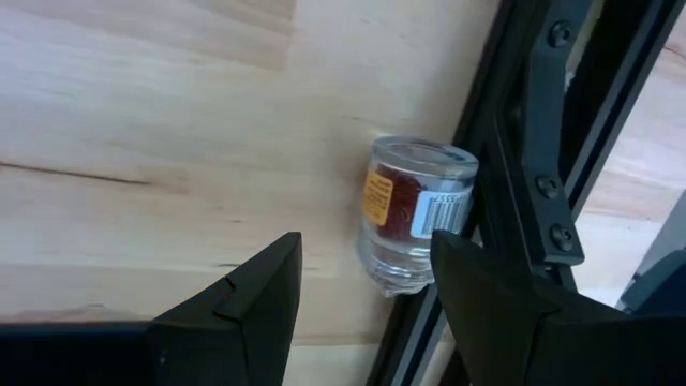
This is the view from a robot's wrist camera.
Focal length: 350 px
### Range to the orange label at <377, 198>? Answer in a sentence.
The image puts the orange label at <377, 198> at a depth of 13.9 cm.

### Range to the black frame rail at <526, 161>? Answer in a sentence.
The image puts the black frame rail at <526, 161> at a depth of 13.2 cm.

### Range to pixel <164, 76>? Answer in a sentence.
The image puts pixel <164, 76> at a depth of 12.2 cm.

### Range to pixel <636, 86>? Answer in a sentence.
The image puts pixel <636, 86> at a depth of 15.1 cm.

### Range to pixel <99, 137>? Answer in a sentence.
The image puts pixel <99, 137> at a depth of 12.4 cm.

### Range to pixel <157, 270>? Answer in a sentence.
The image puts pixel <157, 270> at a depth of 15.0 cm.

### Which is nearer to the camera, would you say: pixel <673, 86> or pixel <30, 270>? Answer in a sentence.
In this photo, of pixel <673, 86> and pixel <30, 270>, the one closer to the camera is pixel <30, 270>.

